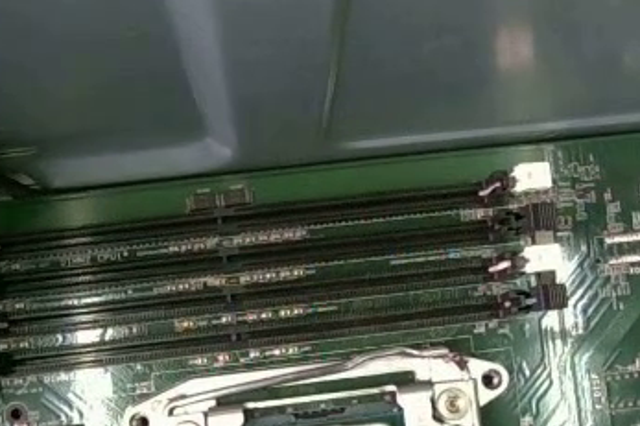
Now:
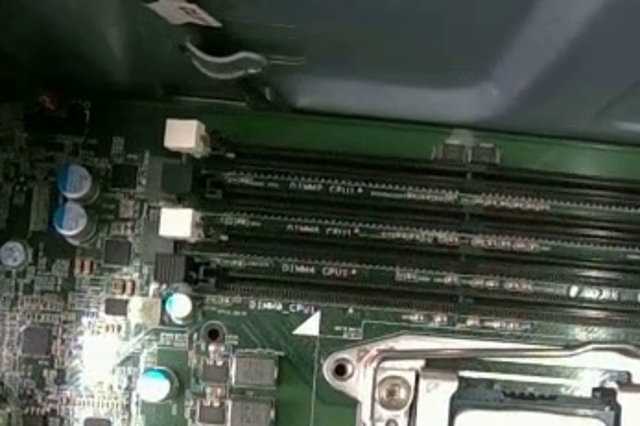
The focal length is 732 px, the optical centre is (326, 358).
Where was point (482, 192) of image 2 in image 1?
[240, 232]
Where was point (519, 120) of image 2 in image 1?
[256, 159]
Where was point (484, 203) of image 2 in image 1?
[243, 242]
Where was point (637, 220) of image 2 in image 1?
[391, 228]
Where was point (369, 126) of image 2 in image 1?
[123, 192]
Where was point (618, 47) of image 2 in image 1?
[279, 93]
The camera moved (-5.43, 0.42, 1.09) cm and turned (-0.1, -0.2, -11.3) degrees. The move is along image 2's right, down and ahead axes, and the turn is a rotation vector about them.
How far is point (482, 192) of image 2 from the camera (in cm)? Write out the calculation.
Match in image 1: (240, 232)
Lens distortion: small
Without the rotation = (240, 232) rotated by (0.1, 0.2, 11.3) degrees = (269, 217)
Parallax in x = 269 - 482 = -213 px
Pixels from centre = 269 - 326 = -57 px
Depth = (focal length * move right - pixels from centre * move ahead) / parallax = (732 * (-5.43) - (-57) * 1.09) / (-213) = (-3974.76 - (-62.13)) / (-213) = -3912.63 / (-213) = 18.4 cm
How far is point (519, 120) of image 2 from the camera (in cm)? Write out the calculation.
Match in image 1: (256, 159)
Lens distortion: small
Without the rotation = (256, 159) rotated by (0.1, 0.2, 11.3) degrees = (299, 148)
Parallax in x = 299 - 519 = -220 px
Pixels from centre = 299 - 326 = -27 px
Depth = (focal length * move right - pixels from centre * move ahead) / parallax = (732 * (-5.43) - (-27) * 1.09) / (-220) = (-3974.76 - (-29.43)) / (-220) = -3945.33 / (-220) = 17.9 cm
